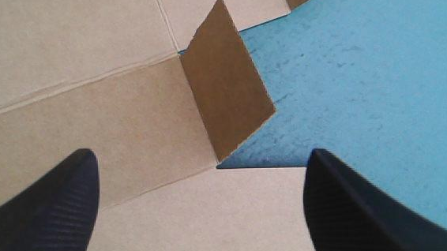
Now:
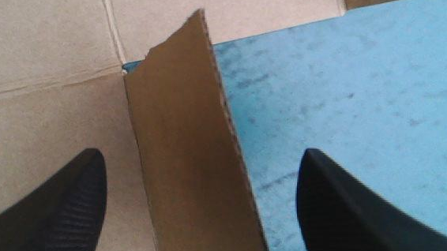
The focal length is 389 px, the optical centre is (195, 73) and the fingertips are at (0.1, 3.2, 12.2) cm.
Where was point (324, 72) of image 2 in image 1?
[286, 44]
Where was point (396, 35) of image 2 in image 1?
[320, 21]
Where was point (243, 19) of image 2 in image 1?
[238, 21]
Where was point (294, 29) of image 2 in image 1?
[265, 24]
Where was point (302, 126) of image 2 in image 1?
[279, 74]
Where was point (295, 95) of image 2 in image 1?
[272, 58]
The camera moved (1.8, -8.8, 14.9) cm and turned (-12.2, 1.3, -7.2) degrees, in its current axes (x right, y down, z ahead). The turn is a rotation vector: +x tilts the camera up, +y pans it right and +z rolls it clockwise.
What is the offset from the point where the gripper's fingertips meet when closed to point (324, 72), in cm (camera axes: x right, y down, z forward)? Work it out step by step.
Same point in image 1: (286, 44)
Lens distortion: small
Without the rotation = (286, 44) rotated by (12.2, -1.3, 7.2) degrees = (288, -30)
Parallax in y = -30 - 72 = -102 px
Pixels from centre = -30 - 73 = -103 px
Depth = (focal length * move down - pixels from centre * move ahead) / parallax = (389 * (-8.8) - (-103) * 14.9) / (-102) = (-3423.2 - (-1534.7)) / (-102) = -1888.5 / (-102) = 18.5 cm
Right of the camera = (x - centre x) * depth / focal length = (324 - 195) * 18.5 / 389 = 6.1 cm
Down from the camera = (y - centre y) * depth / focal length = (72 - 73) * 18.5 / 389 = 0.0 cm
From the fingertips = (right, down, depth) - fingertips = (6.1, 0.0, 18.5) - (0.1, 3.2, 12.2) = (6.0, -3.2, 6.3) cm
Would closing now pinch that exact spot? no
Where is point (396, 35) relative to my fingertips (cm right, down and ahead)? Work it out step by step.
Same point in image 1: (320, 21)
Lens distortion: small
Without the rotation = (320, 21) rotated by (12.2, -1.3, 7.2) degrees = (327, -50)
Parallax in y = -50 - 35 = -85 px
Pixels from centre = -50 - 73 = -123 px
Depth = (focal length * move down - pixels from centre * move ahead) / parallax = (389 * (-8.8) - (-123) * 14.9) / (-85) = (-3423.2 - (-1832.7)) / (-85) = -1590.5 / (-85) = 18.7 cm
Right of the camera ≈ 9.5 cm
Down from the camera ≈ -1.8 cm
From the fingertips = (right, down, depth) - fingertips = (9.5, -1.8, 18.7) - (0.1, 3.2, 12.2) = (9.4, -5.0, 6.5) cm
Would closing now pinch that exact spot? no
